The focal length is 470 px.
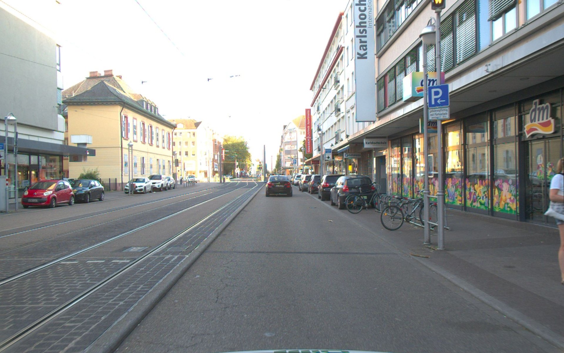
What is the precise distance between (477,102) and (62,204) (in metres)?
22.6

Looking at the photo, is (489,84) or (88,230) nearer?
(489,84)

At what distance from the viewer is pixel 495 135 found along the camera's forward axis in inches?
578

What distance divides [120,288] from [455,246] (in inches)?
267

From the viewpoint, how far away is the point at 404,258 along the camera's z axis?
355 inches

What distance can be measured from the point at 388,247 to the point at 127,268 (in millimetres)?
5466

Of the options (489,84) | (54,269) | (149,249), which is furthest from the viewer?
(489,84)

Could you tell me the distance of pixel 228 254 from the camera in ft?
30.8

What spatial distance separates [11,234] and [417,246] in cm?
1087

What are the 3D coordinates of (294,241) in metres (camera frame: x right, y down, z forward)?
(0.19, 1.53, 11.16)

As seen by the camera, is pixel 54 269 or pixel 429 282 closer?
pixel 429 282

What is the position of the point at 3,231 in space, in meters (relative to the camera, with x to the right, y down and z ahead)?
(-9.11, 1.75, 15.27)

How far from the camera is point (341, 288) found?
21.5 ft

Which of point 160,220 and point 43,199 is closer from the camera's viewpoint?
point 160,220

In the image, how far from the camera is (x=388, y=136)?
27357 millimetres

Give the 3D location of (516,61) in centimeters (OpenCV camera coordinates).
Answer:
(480, -222, 989)

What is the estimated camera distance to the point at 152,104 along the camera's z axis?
66933 mm

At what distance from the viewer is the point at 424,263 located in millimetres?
8459

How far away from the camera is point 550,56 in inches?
354

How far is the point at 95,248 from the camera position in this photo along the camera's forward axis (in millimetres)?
9987

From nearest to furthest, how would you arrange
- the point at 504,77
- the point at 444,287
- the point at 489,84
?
the point at 444,287, the point at 504,77, the point at 489,84

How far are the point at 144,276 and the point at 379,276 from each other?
3562mm

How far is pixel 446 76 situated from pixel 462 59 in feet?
4.41
